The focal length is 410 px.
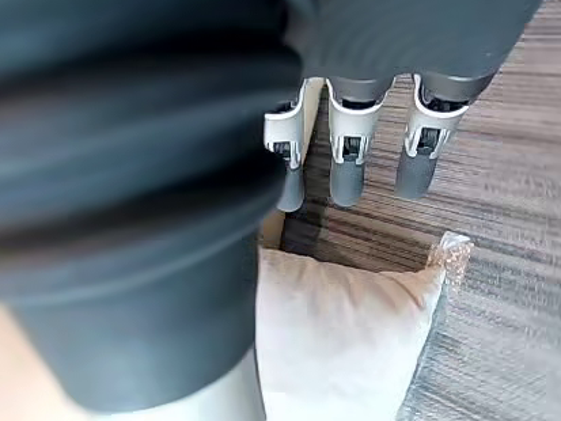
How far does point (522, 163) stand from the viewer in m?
0.524

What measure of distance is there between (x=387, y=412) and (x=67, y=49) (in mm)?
590

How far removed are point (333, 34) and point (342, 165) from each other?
0.100m

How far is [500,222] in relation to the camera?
53.2 centimetres

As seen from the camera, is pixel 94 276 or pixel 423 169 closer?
pixel 94 276

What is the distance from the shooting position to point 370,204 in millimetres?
656

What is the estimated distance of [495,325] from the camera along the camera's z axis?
0.523 metres

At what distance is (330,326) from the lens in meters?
0.486

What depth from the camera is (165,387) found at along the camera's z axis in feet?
0.200

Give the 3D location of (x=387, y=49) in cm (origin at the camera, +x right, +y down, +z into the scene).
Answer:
(2.2, -3.2, 8.3)

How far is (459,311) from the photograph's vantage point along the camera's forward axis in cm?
55.2

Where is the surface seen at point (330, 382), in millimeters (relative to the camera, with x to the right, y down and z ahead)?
(61, 207, 481)

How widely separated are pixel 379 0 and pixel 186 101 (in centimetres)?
4.0

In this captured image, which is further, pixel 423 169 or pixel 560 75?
pixel 560 75

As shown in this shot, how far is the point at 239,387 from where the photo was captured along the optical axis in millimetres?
68

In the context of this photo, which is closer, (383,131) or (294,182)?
(294,182)

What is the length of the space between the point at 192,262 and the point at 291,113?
0.096 meters

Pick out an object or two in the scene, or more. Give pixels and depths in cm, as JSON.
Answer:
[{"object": "grey cushion", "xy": [336, 383], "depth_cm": 48.4}]
